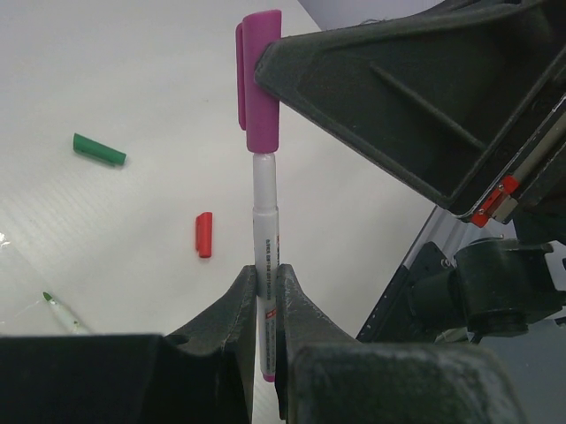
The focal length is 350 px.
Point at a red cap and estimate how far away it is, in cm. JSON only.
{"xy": [204, 234], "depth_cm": 30.6}
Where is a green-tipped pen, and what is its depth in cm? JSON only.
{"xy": [60, 311], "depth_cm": 23.2}
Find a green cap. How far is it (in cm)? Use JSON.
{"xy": [99, 148], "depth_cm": 28.4}
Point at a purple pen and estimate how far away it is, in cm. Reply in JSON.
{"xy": [265, 208], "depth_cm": 12.3}
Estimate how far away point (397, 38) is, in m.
0.10
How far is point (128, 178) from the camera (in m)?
0.30
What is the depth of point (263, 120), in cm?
11.0
